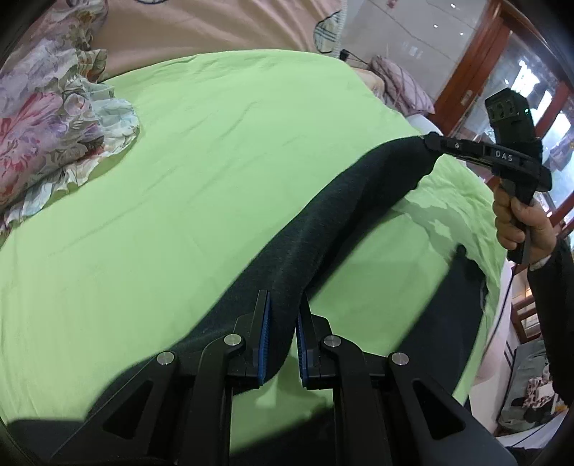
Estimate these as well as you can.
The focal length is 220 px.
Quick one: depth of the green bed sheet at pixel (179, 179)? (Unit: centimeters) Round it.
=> It's 21 centimeters away.
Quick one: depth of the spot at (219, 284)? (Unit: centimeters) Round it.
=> It's 17 centimeters away.
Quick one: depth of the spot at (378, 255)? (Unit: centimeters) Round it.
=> It's 22 centimeters away.
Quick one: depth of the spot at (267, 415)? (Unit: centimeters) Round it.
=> It's 13 centimeters away.
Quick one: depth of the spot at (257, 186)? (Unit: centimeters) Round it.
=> It's 22 centimeters away.
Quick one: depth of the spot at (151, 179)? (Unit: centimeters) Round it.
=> It's 20 centimeters away.
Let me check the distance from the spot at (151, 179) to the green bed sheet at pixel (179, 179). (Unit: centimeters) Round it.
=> My estimate is 3 centimeters.
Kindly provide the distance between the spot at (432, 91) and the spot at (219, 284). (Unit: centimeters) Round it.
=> 183 centimeters
